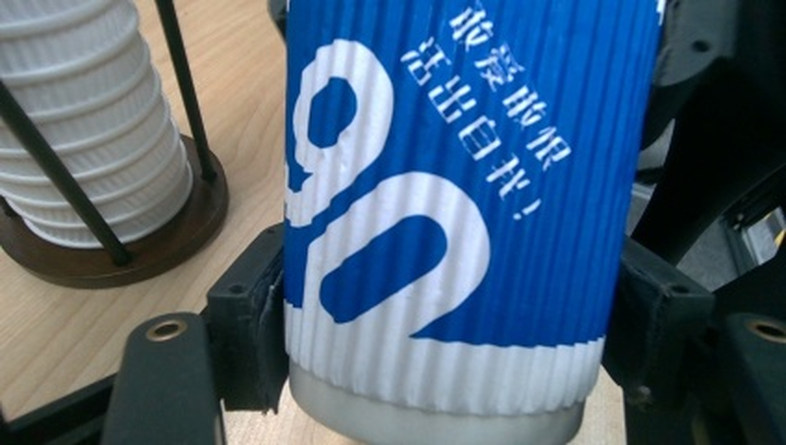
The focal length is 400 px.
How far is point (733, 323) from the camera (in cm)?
6.2
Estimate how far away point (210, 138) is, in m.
0.27
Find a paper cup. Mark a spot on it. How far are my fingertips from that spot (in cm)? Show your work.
Where the fingertips would meet: at (427, 249), depth ≈ 11.4 cm
Paper cup: at (466, 102), depth ≈ 5.1 cm
Ahead = object depth − fingertip depth = 5.1 − 11.4 = -6.3 cm
Right of the fingertips ≈ 0.0 cm
Down from the fingertips ≈ -2.3 cm
Distance = √(ahead² + right² + down²) = √((-6.3)² + 0.0² + (-2.3)²) = 6.7 cm
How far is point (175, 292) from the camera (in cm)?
19.8
